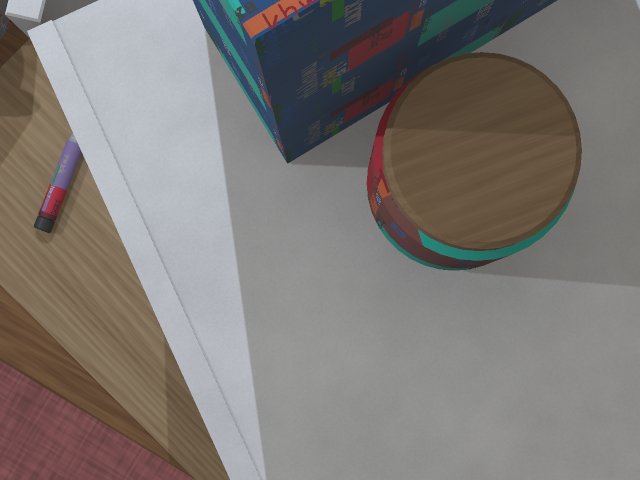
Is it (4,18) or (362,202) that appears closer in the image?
(362,202)

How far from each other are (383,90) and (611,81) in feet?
0.318

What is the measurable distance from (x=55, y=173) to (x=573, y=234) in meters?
0.526

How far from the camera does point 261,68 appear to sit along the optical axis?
0.316 metres

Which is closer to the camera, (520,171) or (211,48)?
(520,171)

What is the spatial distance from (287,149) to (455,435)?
0.125 meters

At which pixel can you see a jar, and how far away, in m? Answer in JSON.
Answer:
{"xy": [473, 161], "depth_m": 0.399}

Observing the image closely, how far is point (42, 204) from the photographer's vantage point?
3.087ft

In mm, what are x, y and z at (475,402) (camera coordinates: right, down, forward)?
(58, 61, 496)

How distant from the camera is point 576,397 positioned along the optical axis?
496 mm

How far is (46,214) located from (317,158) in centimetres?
47.6

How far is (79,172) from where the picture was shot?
953 millimetres

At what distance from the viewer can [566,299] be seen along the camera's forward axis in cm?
49.9

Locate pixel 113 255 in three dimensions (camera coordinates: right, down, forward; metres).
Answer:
(-0.148, 0.011, 0.949)

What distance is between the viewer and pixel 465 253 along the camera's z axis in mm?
416

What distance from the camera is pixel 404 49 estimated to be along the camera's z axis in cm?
40.9

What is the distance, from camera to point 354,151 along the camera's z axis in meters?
0.503

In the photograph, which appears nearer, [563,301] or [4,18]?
[563,301]
